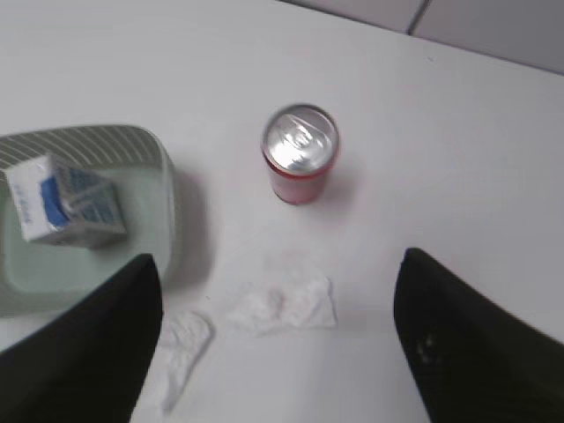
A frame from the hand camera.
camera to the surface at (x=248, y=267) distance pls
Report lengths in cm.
Roughly 43.2 cm

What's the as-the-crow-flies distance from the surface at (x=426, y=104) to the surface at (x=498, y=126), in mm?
Roughly 76 mm

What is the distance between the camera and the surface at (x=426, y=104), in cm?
Roughly 45.3 cm

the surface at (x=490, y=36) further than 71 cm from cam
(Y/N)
N

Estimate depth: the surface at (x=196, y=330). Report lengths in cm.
Roughly 41.3 cm

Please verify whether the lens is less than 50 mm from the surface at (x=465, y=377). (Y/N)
N

